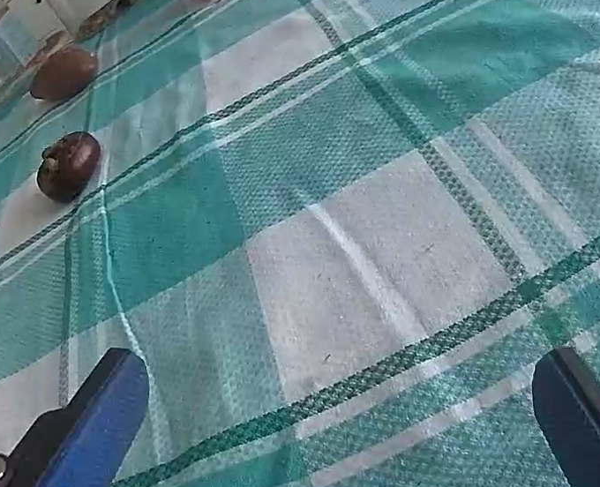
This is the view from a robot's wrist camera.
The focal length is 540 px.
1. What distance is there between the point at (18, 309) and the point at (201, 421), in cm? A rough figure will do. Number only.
15
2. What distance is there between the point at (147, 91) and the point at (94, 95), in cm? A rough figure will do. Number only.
7
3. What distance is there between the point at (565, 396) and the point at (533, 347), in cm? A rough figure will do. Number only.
4
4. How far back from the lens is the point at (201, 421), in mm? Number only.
168
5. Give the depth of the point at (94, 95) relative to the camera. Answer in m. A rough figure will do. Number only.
0.39
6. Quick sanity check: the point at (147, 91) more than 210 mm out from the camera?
yes
